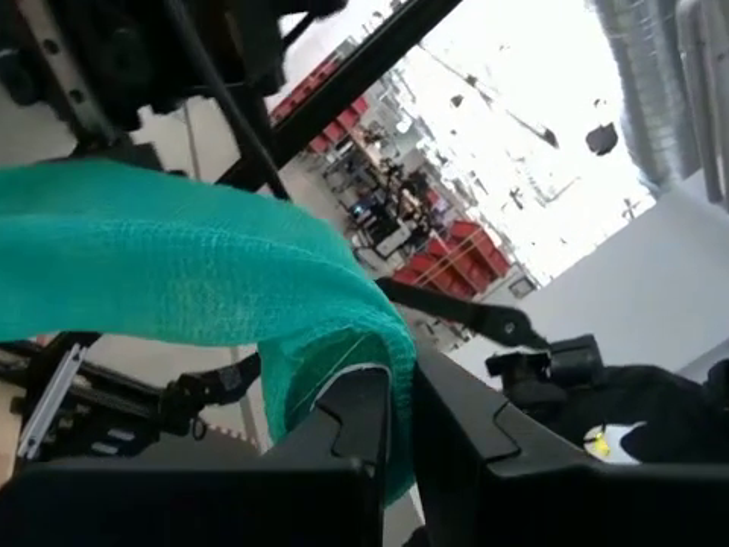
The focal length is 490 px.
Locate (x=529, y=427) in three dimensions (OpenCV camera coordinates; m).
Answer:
(0.022, 0.021, 0.067)

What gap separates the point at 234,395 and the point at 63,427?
0.266 m

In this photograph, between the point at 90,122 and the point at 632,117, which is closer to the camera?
the point at 90,122

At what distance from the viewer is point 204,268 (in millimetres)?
109

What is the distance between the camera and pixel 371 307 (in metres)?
0.105

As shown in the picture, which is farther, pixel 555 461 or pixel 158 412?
pixel 158 412

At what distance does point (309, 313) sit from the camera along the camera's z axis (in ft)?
0.348

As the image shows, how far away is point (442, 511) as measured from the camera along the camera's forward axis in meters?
0.072

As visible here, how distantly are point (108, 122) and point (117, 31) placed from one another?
0.038 metres

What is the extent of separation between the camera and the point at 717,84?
221.6 cm

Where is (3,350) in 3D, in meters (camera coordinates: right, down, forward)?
(-0.515, 0.110, 0.673)

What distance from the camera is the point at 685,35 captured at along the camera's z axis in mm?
2125

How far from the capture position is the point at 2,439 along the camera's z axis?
1.975 feet

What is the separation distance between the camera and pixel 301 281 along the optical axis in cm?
10.8

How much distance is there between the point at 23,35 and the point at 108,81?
3.2 centimetres

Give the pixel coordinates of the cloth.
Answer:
[128, 259]

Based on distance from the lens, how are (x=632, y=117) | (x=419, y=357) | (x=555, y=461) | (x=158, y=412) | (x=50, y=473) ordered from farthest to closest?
(x=632, y=117)
(x=158, y=412)
(x=419, y=357)
(x=555, y=461)
(x=50, y=473)

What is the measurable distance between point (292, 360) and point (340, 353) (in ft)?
0.035
